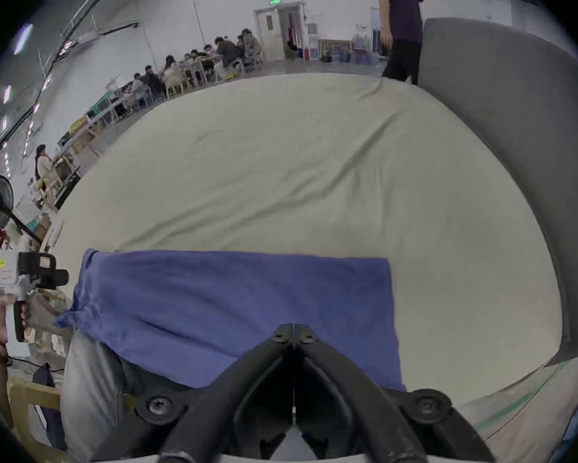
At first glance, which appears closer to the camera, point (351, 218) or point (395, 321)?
point (395, 321)

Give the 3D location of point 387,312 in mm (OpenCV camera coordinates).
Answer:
(117, 94, 196)

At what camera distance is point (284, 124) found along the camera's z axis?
48.6 cm

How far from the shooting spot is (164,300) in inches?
9.18

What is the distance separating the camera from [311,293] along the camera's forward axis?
0.223 m

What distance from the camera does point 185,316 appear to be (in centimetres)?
22.0

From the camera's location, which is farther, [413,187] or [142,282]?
[413,187]

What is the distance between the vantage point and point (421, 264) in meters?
0.221

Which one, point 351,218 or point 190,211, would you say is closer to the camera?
point 351,218

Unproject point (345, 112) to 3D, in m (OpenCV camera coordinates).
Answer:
(0.167, -0.360, 0.502)

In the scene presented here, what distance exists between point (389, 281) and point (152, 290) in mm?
339

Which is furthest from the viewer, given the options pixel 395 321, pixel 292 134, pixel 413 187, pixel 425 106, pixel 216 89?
pixel 216 89

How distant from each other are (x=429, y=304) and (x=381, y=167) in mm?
263

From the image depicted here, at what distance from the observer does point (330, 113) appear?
506 millimetres

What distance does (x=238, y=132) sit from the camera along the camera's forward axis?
1.607 feet

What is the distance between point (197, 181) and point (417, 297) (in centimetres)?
44.6

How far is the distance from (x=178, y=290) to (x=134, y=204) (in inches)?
12.18

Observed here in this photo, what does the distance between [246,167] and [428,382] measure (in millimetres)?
465

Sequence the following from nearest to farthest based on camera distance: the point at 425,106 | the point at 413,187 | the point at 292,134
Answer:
the point at 413,187 < the point at 292,134 < the point at 425,106

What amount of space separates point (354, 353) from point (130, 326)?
12.65 inches

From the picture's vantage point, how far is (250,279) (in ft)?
0.790

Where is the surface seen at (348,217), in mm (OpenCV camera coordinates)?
(88, -22, 279)

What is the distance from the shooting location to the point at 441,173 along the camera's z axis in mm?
317
